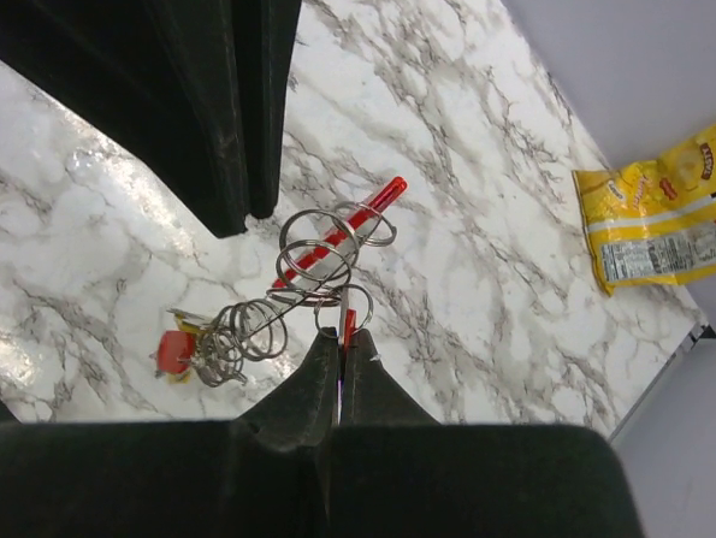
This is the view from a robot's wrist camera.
**Work out which of the surface at (583,448) and the surface at (18,276) is closer to the camera.**
surface at (583,448)

**Say the depth of the surface at (463,413). [centimeters] Just the number.**
51.6

**What's the z-distance of the surface at (557,191) from the camera in centimeters? Just the number.**
60.8

**How much is the distance from the surface at (463,413) to the surface at (72,266) in centimeters? Just the number.**
41.2

